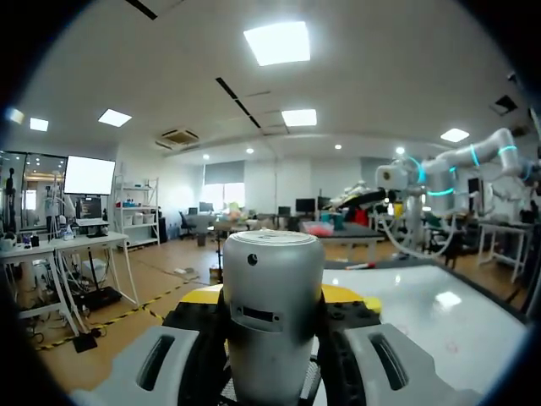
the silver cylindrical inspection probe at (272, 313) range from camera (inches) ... 2.8
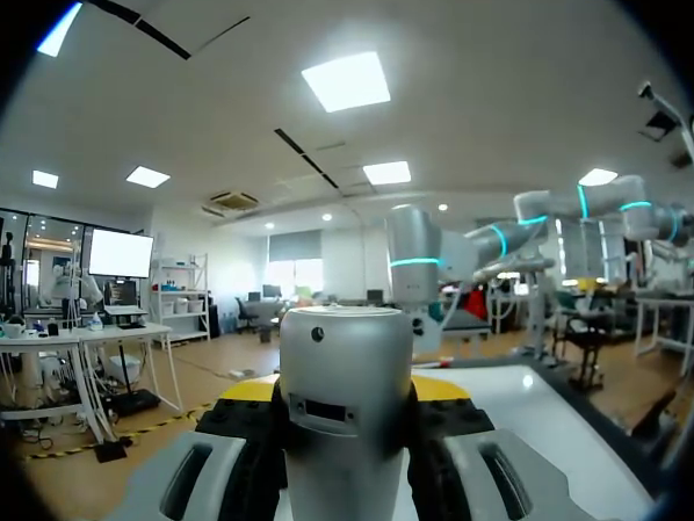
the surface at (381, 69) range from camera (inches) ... 55.9
